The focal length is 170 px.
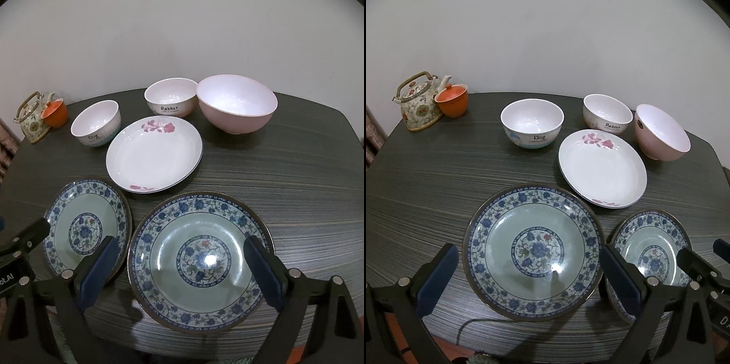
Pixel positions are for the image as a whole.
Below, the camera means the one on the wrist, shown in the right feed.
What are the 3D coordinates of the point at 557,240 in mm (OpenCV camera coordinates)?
(14, 81, 232)

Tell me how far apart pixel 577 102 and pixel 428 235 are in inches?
17.92

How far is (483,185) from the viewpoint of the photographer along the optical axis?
0.897 ft

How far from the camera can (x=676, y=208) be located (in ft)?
0.928

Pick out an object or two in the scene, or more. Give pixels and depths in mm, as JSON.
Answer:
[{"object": "orange cup", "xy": [452, 100], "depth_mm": 315}, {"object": "pink bowl", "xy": [662, 131], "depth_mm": 353}, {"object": "patterned teapot", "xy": [418, 105], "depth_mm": 300}, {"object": "dark bench", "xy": [425, 182], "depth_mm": 266}]

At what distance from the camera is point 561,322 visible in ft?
0.564

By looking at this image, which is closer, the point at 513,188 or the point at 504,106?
the point at 513,188

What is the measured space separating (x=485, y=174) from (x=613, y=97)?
1.328ft

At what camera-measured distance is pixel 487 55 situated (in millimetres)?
349

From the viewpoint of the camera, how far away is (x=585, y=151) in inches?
12.83

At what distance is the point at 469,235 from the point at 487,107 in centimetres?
32.7

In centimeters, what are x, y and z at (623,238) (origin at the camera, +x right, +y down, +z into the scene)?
(11.5, 8.2, 23.2)

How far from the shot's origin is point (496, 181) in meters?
0.279

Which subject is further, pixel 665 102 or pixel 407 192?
pixel 665 102

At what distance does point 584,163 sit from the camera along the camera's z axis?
1.015 ft

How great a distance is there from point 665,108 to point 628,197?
15.00 inches

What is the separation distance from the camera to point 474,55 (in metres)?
0.343

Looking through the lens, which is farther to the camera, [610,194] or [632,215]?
[610,194]
